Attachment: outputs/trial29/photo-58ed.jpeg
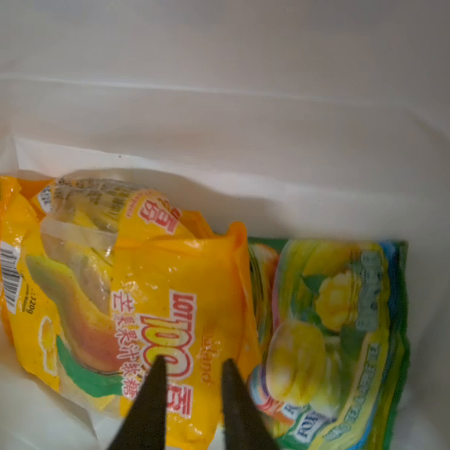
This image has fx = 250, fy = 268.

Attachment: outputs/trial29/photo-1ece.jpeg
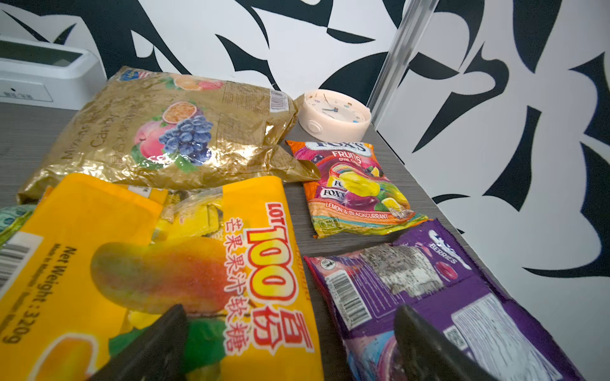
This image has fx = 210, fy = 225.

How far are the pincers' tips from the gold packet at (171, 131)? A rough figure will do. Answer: About 0.17 m straight-line.
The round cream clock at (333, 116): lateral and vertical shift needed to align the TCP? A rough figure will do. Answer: 0.06 m to the right and 0.03 m up.
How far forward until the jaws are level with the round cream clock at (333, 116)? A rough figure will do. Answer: Still 0.31 m.
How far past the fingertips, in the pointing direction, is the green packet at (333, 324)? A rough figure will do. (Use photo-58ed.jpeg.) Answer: The green packet at (333, 324): 0.03 m.
